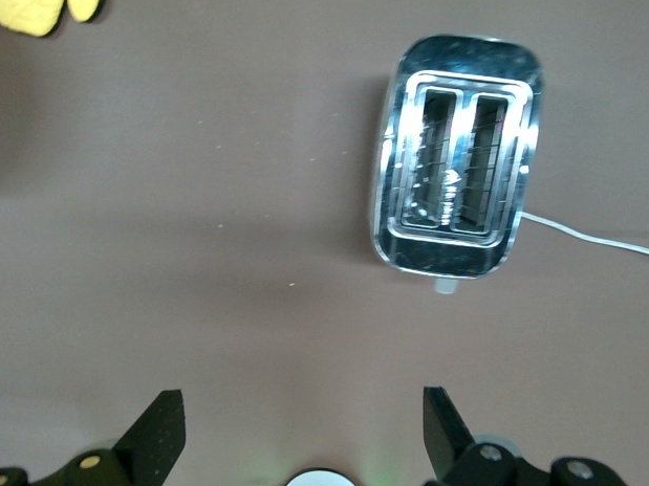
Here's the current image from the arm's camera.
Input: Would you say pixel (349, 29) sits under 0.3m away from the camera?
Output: No
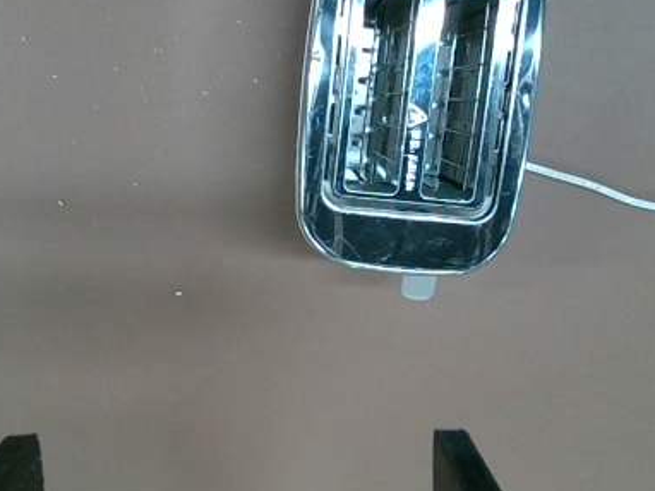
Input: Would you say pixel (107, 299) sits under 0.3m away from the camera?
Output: No
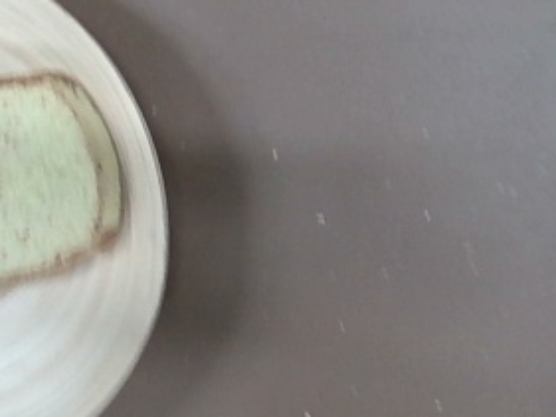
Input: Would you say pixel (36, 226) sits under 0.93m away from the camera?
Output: Yes
